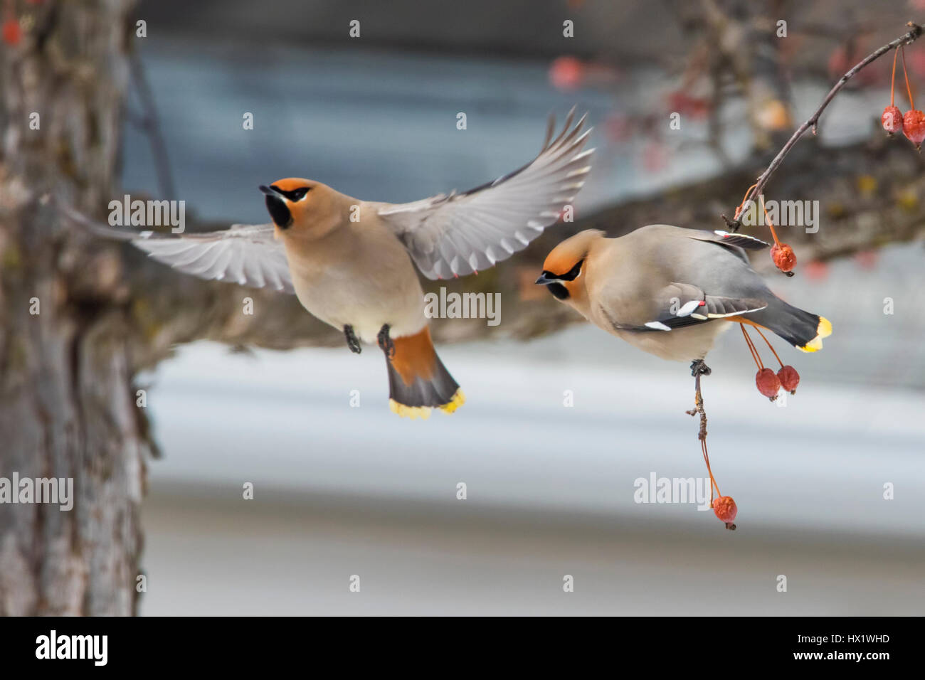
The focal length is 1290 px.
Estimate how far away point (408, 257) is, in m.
0.782
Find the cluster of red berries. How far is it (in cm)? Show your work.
Location: (768, 375)
Edges: (740, 323), (791, 393)
Size in the image = sqrt((791 - 740)^2 + (393 - 323)^2) = 87 px
Actual size ≈ 4.8 cm
Depth = focal length * actual size / size in the image = 1290 * 4.8 / 87 = 71.2 cm
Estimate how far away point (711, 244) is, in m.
0.728
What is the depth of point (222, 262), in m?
0.804
